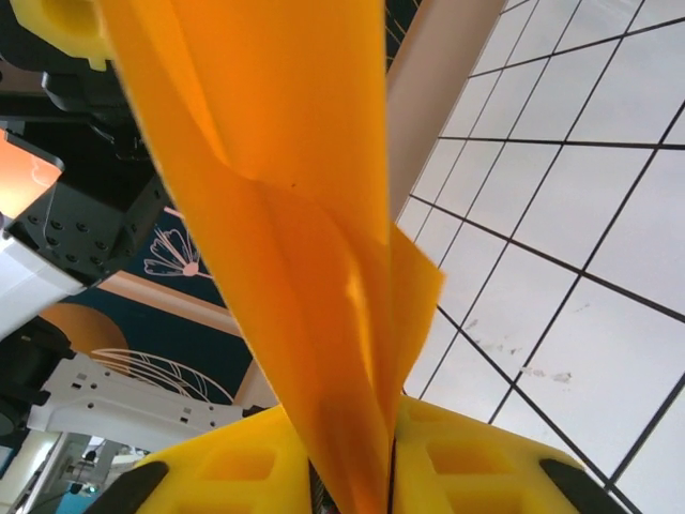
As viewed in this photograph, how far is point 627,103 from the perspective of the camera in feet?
1.090

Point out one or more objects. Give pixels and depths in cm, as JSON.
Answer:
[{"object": "folded layers", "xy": [278, 161], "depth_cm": 5.7}]

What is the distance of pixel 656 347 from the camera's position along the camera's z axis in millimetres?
241

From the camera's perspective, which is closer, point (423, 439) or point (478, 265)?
point (423, 439)

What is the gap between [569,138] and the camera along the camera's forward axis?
381mm

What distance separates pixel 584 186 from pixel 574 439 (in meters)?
0.195

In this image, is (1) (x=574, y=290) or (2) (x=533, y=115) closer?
(1) (x=574, y=290)

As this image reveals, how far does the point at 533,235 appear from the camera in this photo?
376 mm

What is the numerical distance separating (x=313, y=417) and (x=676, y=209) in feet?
0.970

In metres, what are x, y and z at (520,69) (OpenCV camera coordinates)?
(0.218, -0.235, 0.512)

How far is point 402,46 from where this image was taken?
0.667 metres

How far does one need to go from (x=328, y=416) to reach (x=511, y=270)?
1.164ft

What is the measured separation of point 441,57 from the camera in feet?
2.209

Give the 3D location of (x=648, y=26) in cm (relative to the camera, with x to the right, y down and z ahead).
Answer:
(25.1, -19.3, 34.4)

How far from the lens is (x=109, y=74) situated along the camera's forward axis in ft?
0.361

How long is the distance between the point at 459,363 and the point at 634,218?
0.193 m

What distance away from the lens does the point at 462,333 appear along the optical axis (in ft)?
1.370

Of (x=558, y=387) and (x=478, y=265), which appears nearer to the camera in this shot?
(x=558, y=387)
